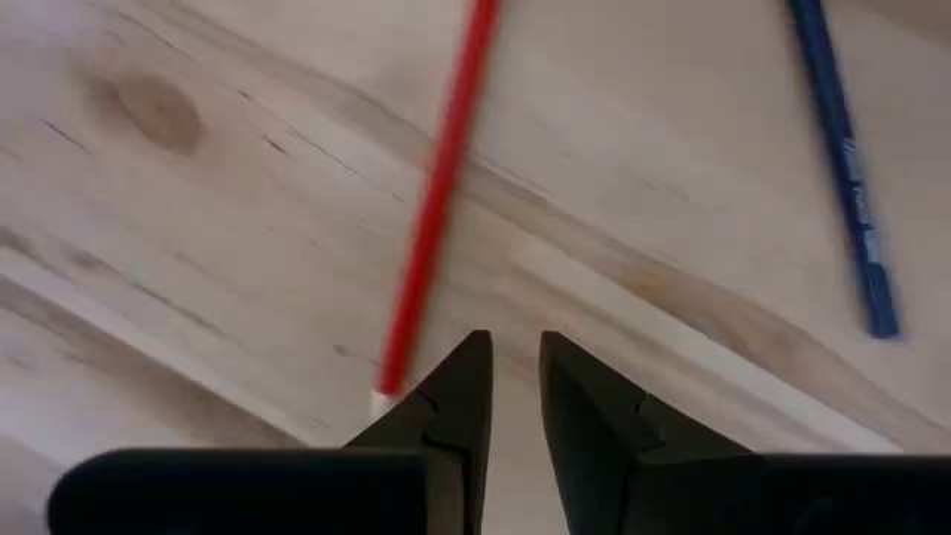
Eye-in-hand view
Scanning the image right to left, which of the red pencil seen at (437, 201) or the dark blue pencil seen at (843, 156) would the arm reach last?
A. the red pencil
B. the dark blue pencil
A.
Suppose the picture is spun 180°: on which side of the red pencil seen at (437, 201) does the dark blue pencil seen at (843, 156) land, left or right?
A. right
B. left
B.
